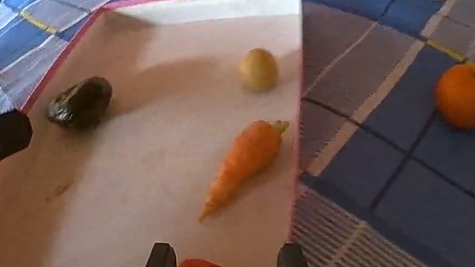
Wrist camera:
[request] Suppose a toy car drives from the dark avocado straight to the photo's left side. Does it have to cross the middle of the photo?
[reply] no
[request] Turn this picture upside down. Is the dark avocado then on the left or right of the carrot?
[reply] right
